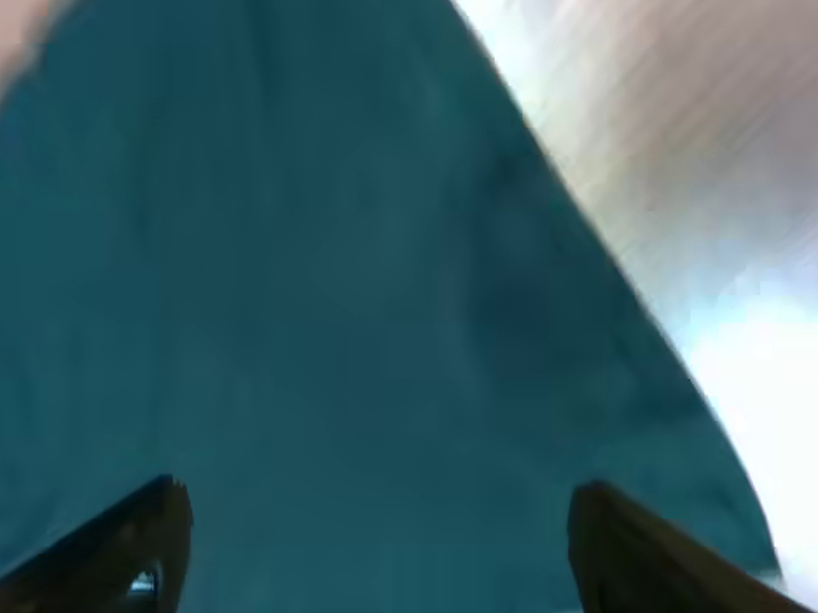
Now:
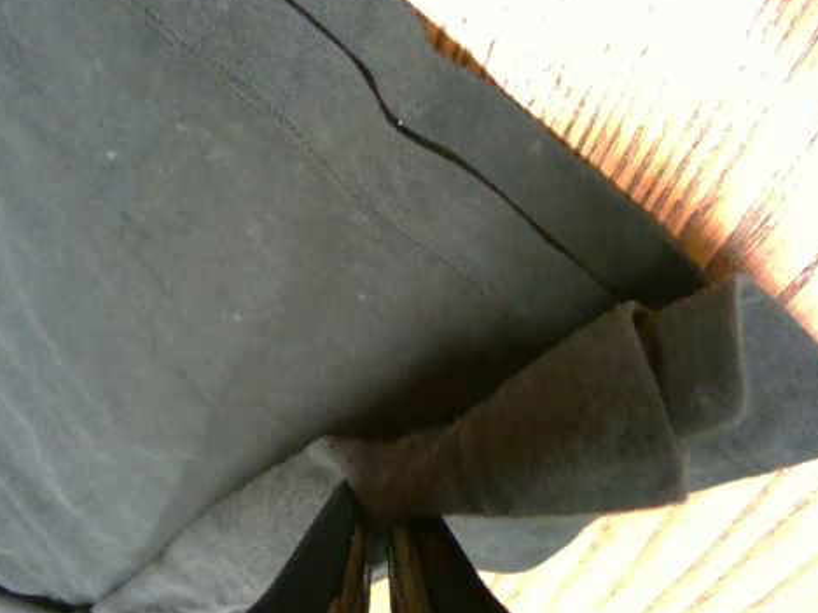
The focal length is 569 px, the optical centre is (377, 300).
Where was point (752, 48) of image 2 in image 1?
[713, 366]
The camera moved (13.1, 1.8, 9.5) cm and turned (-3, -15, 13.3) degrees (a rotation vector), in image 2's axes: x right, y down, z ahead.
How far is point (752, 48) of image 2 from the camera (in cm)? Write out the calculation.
Same point in image 1: (713, 366)
Lens distortion: small
Without the rotation = (713, 366) rotated by (3, 15, -13.3) degrees = (960, 231)
Disparity in x = 960 − 752 = 208 px
Pixels from centre = 960 − 377 = 583 px
Depth = (focal length × move right − pixels from centre × move ahead) / disparity = (569 × 13.1 − 583 × 9.5) / 208 = (7453.9 − 5538.5) / 208 = 1915.4 / 208 = 9.2 cm
